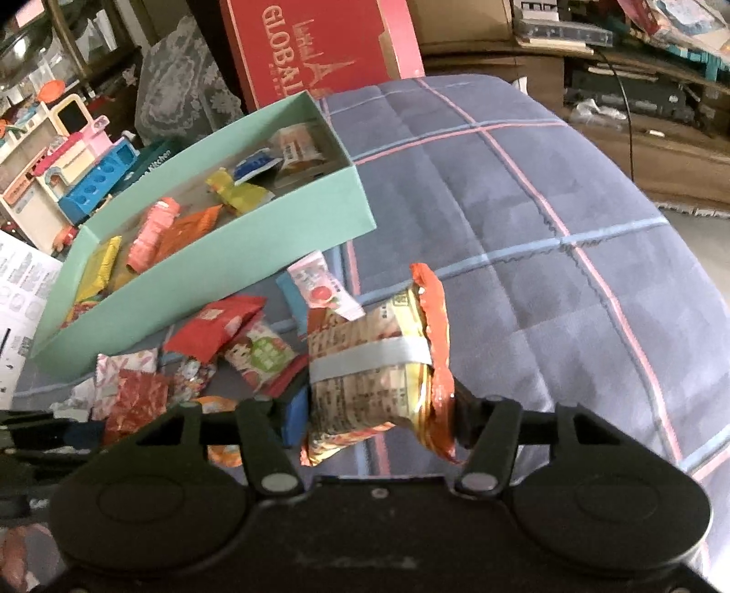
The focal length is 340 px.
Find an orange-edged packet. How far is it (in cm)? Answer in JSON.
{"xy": [379, 365], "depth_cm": 11.2}
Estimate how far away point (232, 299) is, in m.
0.244
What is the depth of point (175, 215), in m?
0.352
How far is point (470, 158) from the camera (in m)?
0.278
